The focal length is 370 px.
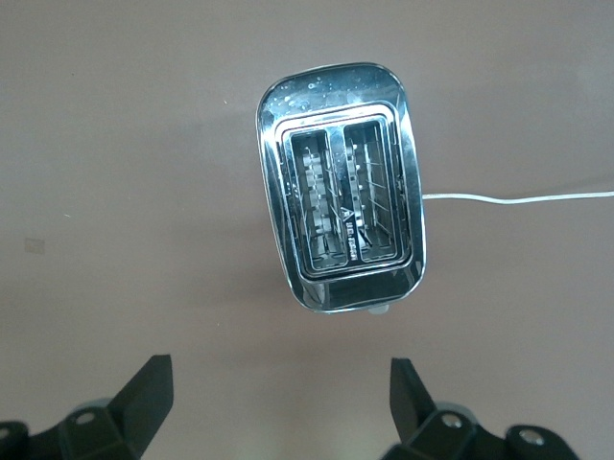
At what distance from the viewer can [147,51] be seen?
0.513 meters

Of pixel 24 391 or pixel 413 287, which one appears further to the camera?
pixel 24 391

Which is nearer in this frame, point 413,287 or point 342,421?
point 413,287

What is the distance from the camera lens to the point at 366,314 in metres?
0.595

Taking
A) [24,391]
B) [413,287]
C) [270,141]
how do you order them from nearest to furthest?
[270,141]
[413,287]
[24,391]

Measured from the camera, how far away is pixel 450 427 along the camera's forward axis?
10.1 cm

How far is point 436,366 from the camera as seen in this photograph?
2.020 feet

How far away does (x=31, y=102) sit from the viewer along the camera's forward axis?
1.712 feet

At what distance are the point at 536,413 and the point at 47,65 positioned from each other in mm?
945

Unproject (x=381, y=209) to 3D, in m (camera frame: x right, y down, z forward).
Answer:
(0.086, -0.026, 0.443)

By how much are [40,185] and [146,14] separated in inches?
11.44

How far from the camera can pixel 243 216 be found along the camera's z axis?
1.836 feet

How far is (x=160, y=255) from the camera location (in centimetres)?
56.9

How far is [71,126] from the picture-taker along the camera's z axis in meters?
0.529

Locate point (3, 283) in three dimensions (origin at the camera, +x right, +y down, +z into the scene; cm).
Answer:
(-47.5, 8.0, 57.1)

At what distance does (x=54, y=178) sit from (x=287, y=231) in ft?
1.305

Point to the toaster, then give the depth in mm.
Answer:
[341, 191], 375 mm

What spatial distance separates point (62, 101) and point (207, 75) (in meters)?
0.210
